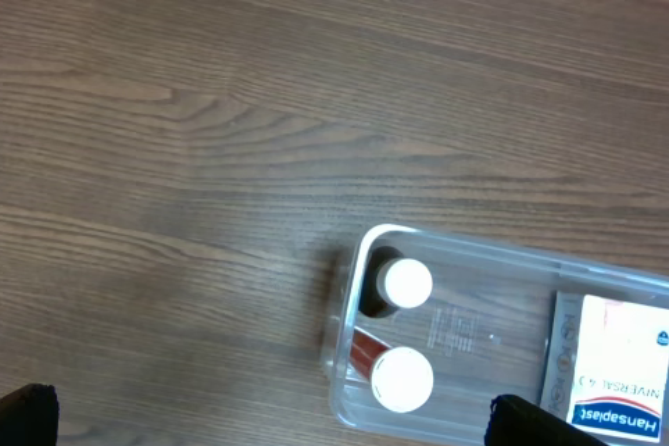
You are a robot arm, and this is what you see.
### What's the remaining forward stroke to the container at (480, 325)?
Around 25cm

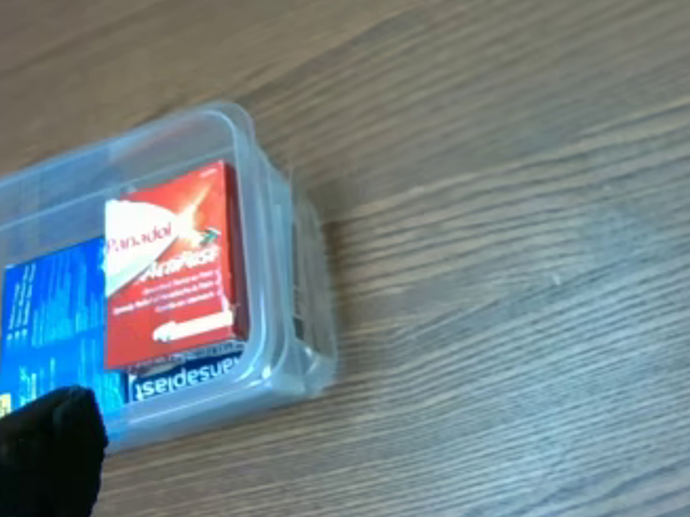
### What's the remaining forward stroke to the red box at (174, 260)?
Around 20cm

